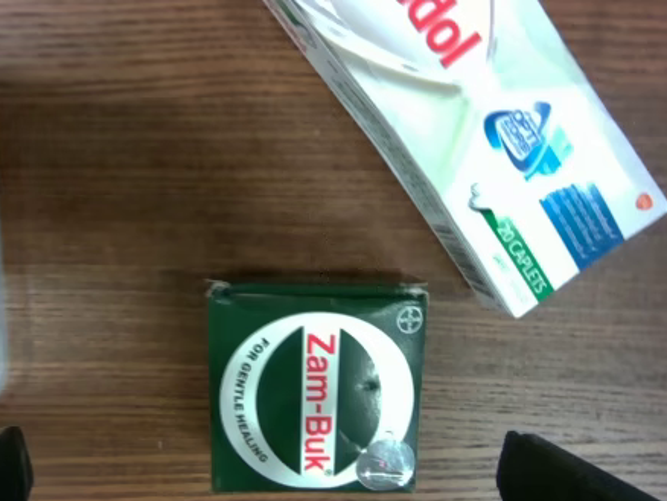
In the real world, how wide is the dark green box seen at (317, 344)? Round it. Write numbers in words.
Six centimetres

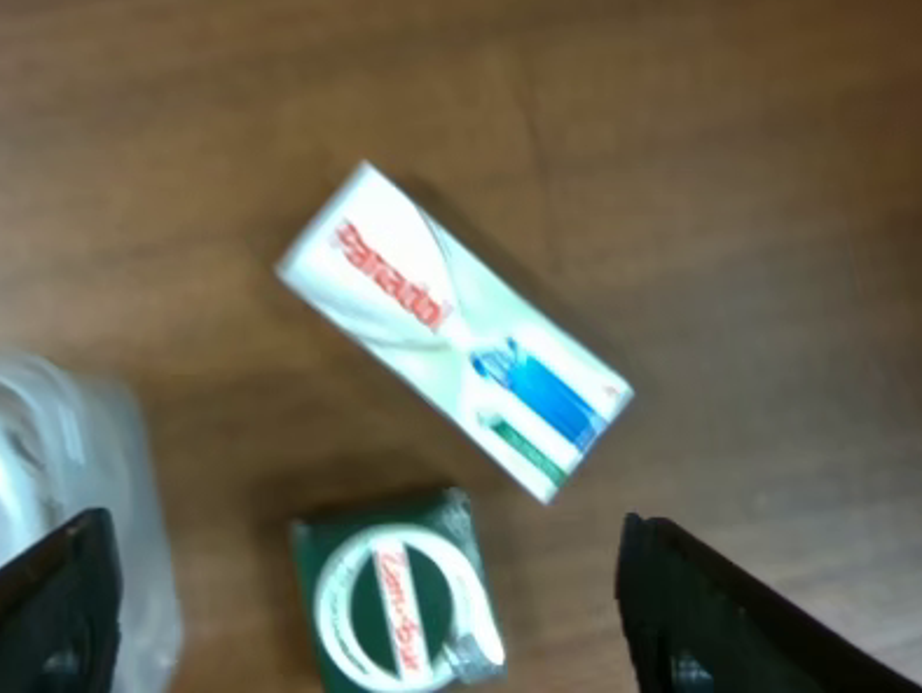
In the real world, how wide is the white Panadol box? Round it. Write numbers in words.
Five centimetres

